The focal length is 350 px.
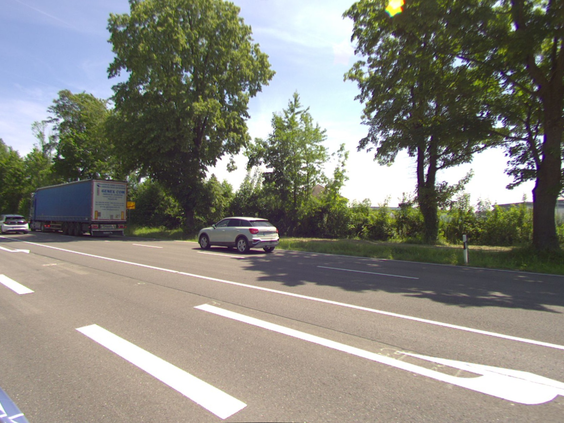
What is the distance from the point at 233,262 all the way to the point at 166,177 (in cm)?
1729

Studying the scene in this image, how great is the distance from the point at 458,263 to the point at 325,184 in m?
12.8

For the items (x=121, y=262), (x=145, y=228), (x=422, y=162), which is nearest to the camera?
(x=121, y=262)

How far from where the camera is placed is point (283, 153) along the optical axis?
2820cm

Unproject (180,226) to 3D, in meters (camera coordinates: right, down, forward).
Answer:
(-9.57, 1.42, 32.82)

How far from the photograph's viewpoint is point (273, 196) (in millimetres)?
25338

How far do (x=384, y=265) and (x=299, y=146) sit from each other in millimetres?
15717

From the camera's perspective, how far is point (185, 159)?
2603 centimetres

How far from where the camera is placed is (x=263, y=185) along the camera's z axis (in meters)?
29.6

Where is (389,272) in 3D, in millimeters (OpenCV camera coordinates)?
(2958, 1636, 9826)

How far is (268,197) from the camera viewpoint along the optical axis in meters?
24.8

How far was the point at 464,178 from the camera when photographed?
21043 millimetres

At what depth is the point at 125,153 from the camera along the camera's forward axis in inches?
1054

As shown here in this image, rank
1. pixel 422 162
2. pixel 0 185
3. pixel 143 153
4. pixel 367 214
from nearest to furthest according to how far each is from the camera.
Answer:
pixel 422 162 → pixel 143 153 → pixel 367 214 → pixel 0 185

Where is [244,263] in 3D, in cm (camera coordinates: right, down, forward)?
(-122, 163, 1123)

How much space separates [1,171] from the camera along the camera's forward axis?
242 ft

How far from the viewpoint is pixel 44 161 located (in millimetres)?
63677

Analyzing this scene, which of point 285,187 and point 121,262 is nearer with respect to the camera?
point 121,262

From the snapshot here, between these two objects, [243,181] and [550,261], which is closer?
[550,261]

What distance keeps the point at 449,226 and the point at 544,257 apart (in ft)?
40.6

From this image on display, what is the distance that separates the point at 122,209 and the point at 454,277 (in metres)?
22.2

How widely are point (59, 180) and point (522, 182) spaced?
2165 inches

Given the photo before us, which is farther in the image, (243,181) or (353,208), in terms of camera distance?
(243,181)
